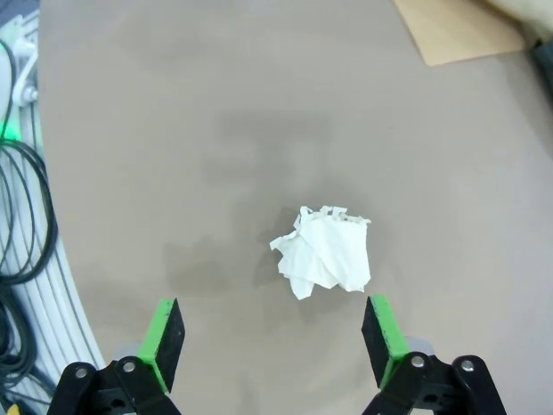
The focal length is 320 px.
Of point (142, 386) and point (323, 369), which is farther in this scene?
point (323, 369)

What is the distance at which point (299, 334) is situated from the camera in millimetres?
231

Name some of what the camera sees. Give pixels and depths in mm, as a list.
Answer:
- tabletop [155, 126]: 221 mm
- crumpled paper [323, 255]: 205 mm

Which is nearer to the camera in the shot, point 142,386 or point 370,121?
point 142,386

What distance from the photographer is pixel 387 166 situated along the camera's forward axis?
224 mm

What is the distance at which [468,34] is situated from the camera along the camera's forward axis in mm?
215

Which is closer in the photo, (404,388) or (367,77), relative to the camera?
(404,388)

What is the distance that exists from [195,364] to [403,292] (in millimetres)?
174

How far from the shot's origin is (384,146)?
22.3cm

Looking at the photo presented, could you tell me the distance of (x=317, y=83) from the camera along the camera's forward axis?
22.0 cm

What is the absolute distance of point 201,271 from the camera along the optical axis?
0.748ft

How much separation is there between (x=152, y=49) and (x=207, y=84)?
5.7 centimetres

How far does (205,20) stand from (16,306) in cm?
47.9

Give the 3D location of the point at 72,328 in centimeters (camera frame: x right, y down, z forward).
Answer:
(-29.4, 17.2, 37.8)

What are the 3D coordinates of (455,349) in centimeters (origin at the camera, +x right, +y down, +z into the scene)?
(15.6, 12.3, 23.3)

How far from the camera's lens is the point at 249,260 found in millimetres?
228

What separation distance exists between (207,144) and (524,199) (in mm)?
269

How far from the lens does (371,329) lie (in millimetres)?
118
